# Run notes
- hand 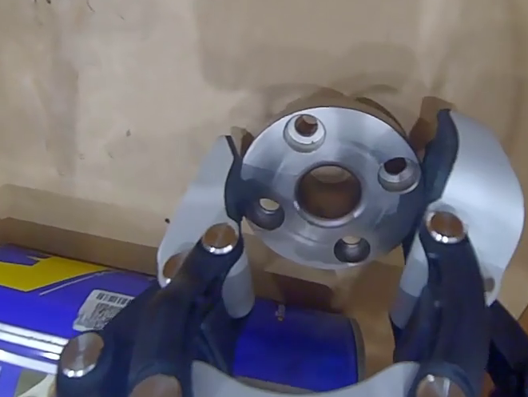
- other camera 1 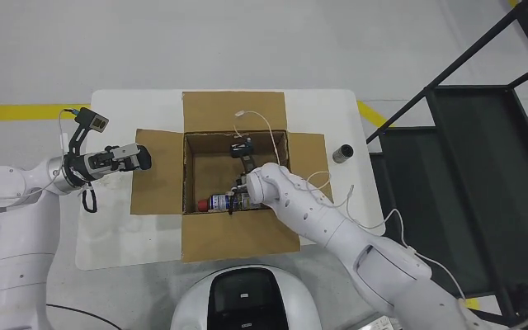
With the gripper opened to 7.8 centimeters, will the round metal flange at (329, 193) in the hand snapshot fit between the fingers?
Yes.
